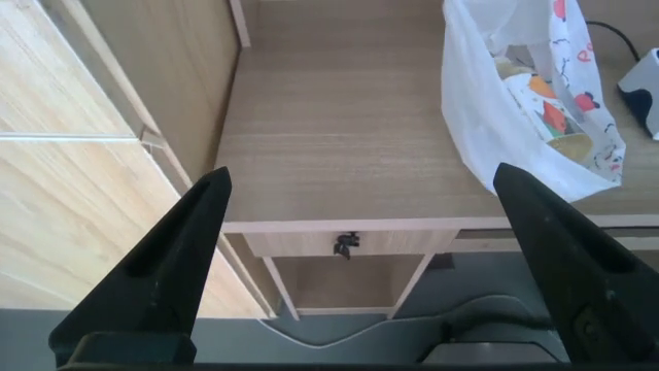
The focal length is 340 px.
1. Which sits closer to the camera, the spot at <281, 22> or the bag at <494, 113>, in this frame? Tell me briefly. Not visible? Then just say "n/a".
Should be the bag at <494, 113>.
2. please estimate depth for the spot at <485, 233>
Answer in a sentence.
I'd estimate 48.8 cm.
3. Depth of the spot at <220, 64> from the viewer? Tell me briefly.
49.5 cm from the camera.
